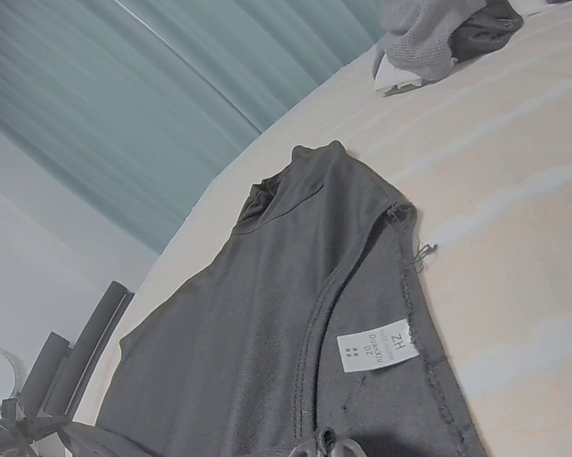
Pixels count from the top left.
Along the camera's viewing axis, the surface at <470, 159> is 0.156m out.
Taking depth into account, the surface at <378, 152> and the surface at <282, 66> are 1.402m apart.
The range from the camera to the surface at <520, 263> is 0.089m.
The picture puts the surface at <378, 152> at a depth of 0.257m.
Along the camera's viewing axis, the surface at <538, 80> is 0.158m out.
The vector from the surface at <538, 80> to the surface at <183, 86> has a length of 1.780m.
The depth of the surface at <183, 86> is 1.585m.
